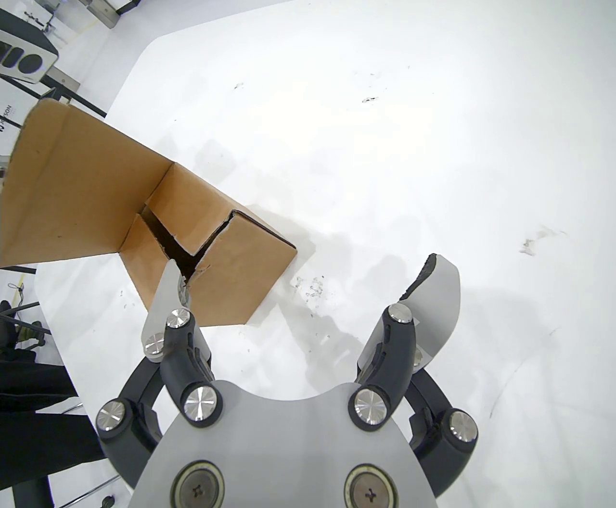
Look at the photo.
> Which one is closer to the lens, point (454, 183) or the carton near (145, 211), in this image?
Point (454, 183)
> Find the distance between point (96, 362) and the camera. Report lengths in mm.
279 mm
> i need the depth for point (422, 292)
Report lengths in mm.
77 mm
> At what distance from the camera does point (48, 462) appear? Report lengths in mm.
618 mm
